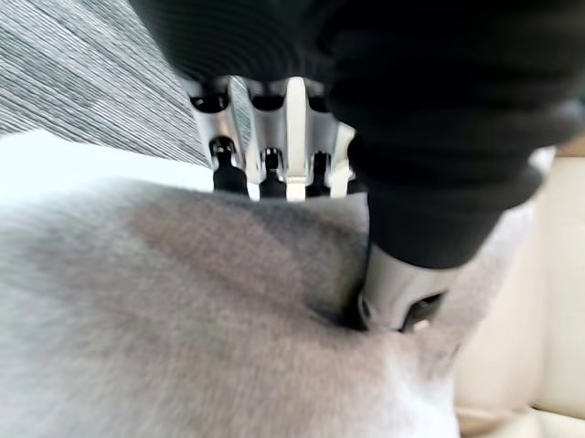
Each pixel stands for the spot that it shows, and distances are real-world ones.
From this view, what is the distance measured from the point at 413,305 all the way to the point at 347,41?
0.227 ft

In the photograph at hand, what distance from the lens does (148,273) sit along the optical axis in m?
0.08

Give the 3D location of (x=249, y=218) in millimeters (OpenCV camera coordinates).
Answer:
(-17, -3, 96)

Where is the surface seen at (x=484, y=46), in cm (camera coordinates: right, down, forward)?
(2.7, -2.6, 4.1)

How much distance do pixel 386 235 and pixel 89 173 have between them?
0.282 ft

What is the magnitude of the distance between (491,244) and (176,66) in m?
0.12

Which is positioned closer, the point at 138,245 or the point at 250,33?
the point at 250,33

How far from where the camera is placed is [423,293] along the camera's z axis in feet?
0.25

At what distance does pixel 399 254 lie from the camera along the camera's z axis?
68 millimetres

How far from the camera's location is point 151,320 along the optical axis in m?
0.07

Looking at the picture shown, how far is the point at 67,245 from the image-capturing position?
0.07 meters

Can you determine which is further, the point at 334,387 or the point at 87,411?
the point at 334,387

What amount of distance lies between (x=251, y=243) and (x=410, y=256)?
2.00 inches

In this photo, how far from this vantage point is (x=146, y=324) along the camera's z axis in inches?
2.84

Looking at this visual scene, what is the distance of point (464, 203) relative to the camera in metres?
0.05

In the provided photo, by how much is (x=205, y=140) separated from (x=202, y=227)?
5.6cm

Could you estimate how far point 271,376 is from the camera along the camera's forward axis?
0.07m

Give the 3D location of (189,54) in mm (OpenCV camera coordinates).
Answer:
(-30, -47, 76)

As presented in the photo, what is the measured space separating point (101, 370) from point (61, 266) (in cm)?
2.7

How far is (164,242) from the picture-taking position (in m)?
0.09
